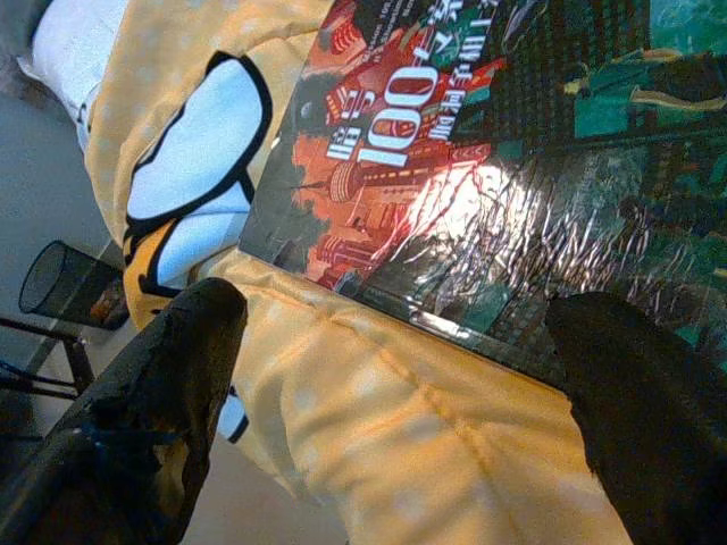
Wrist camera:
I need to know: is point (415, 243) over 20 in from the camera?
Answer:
No.
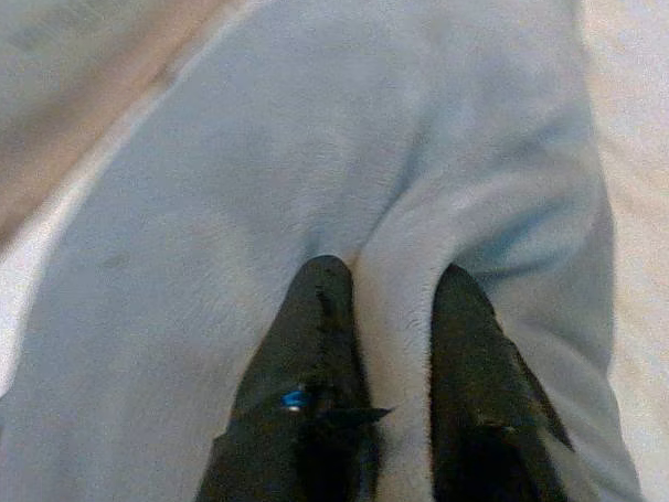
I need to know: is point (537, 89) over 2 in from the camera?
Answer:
Yes.
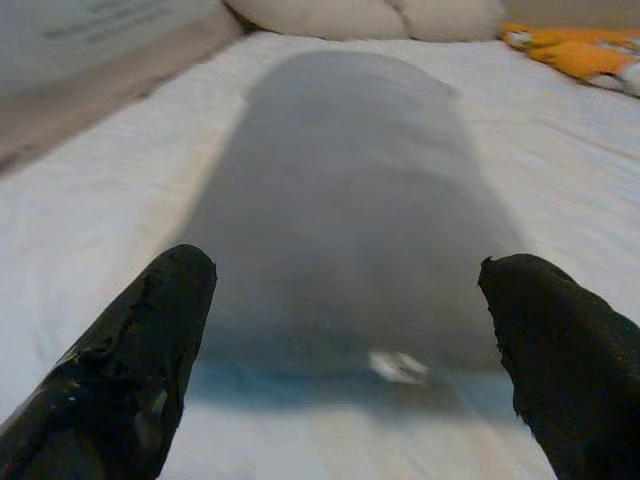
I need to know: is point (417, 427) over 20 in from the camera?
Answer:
No.
